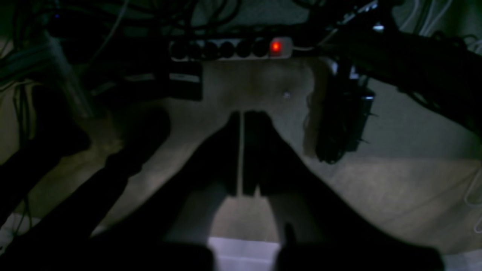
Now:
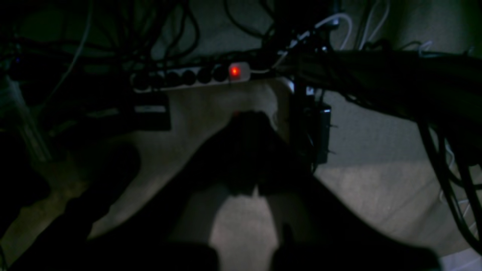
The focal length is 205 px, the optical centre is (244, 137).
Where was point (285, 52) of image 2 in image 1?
[335, 29]
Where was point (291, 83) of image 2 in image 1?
[335, 64]
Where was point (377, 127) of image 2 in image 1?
[421, 120]
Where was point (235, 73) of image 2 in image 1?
[276, 48]
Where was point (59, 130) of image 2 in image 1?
[99, 90]
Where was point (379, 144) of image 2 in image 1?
[417, 138]
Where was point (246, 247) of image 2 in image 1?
[261, 216]
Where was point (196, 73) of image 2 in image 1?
[235, 45]
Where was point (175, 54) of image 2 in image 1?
[214, 21]
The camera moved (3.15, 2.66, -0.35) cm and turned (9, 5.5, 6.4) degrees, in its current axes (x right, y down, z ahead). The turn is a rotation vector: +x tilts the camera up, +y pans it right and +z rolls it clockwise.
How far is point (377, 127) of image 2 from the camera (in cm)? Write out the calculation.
In image 1: (421, 120)
Lens distortion: small
Without the rotation = (421, 120) rotated by (-9, -5.5, -6.4) degrees = (387, 135)
Disparity in x = 387 - 377 = 10 px
Pixels from centre = 387 - 244 = 143 px
Depth = (focal length * move right - pixels from centre * move ahead) / disparity = (205 * 3.15 - 143 * (-0.35)) / 10 = (645.75 - (-50.05)) / 10 = 695.8 / 10 = 69.6 cm
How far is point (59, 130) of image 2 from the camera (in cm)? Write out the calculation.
In image 1: (99, 90)
Lens distortion: small
Without the rotation = (99, 90) rotated by (-9, -5.5, -6.4) degrees = (67, 139)
Disparity in y = 139 - 130 = 9 px, too small to triangulate
Estimated depth ~ 62.6 cm
